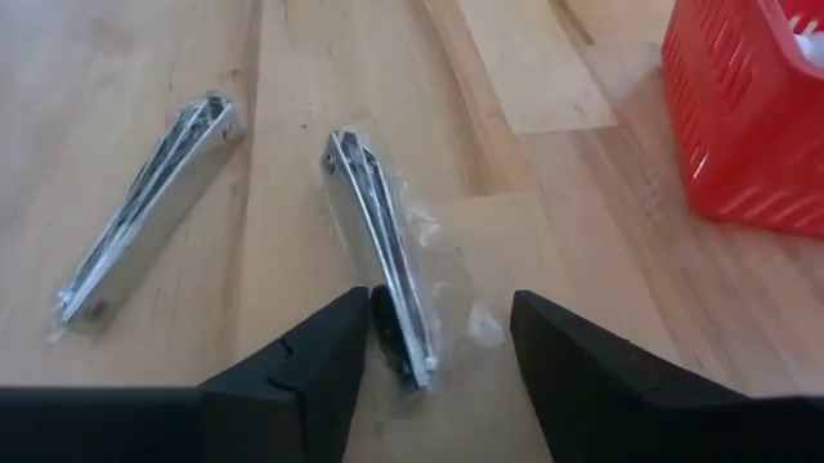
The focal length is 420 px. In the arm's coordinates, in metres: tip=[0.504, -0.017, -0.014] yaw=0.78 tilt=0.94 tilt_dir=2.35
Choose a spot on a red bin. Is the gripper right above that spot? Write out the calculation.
Red bin: at (744, 84)
Going straight down, the gripper lands at: (448, 304)
Gap right in the image ≈ 0.080 m
Gap up in the image ≈ 0.049 m
Image right, in the arm's axes = (cos(yaw), sin(yaw)) = (cos(0.78), sin(0.78)) = (0.711, 0.703)
Image up, in the arm's axes = (-sin(yaw), cos(yaw)) = (-0.703, 0.711)
Move = gap right · image right + gap up · image up = 0.080 · (0.711, 0.703) + 0.049 · (-0.703, 0.711) = (0.022, 0.091) m
New position = tip + move = (0.504, -0.017) + (0.022, 0.091) = (0.526, 0.074) m
Length of the move = √(0.022² + 0.091²) = 0.094 m
Lined up (within 0.02 m)? 0.094 ≥ 0.02, so no
